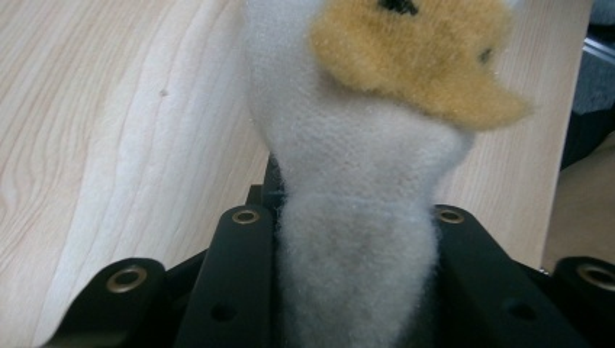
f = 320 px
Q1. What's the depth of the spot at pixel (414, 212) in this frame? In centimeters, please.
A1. 6.8 centimeters

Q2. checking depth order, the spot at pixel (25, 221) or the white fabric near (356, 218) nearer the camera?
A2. the white fabric near (356, 218)

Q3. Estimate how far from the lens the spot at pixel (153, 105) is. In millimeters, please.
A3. 175 millimeters

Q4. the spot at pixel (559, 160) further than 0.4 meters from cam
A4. no

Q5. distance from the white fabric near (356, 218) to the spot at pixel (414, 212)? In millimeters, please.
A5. 13 millimeters

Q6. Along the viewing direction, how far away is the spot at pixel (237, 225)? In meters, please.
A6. 0.076 meters

